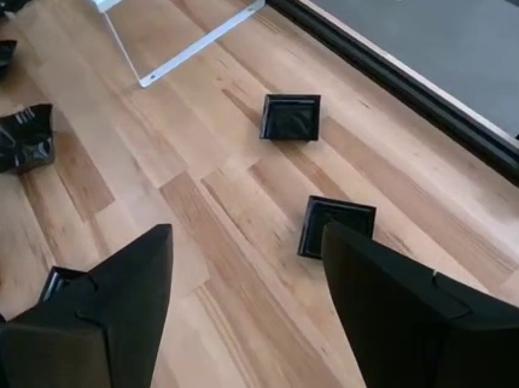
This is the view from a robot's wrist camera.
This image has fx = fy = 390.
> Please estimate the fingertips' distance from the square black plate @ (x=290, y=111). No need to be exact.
35 cm
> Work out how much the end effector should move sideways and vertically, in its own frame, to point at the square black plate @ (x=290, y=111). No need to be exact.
right by 7 cm, down by 4 cm
